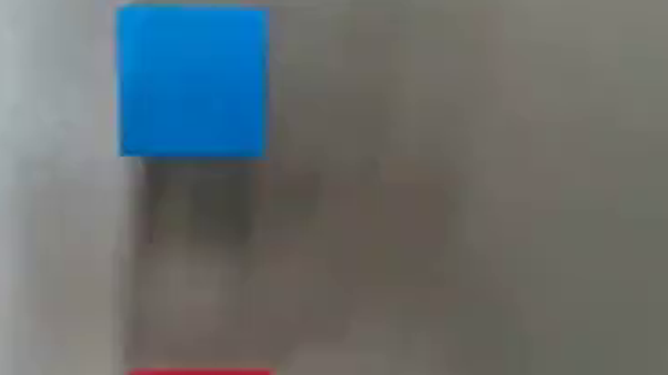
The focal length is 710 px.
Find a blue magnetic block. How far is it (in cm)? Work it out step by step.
Location: (193, 62)
Edge pixels: (192, 8), (192, 157)
Apparent size = 157 - 8 = 149 px
True size: about 3.5 cm
Distance from the camera = focal length * true size / apparent size = 710 * 3.5 / 149 = 16.7 cm
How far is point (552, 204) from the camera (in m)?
0.224
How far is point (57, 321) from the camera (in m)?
0.213
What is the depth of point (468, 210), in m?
0.221
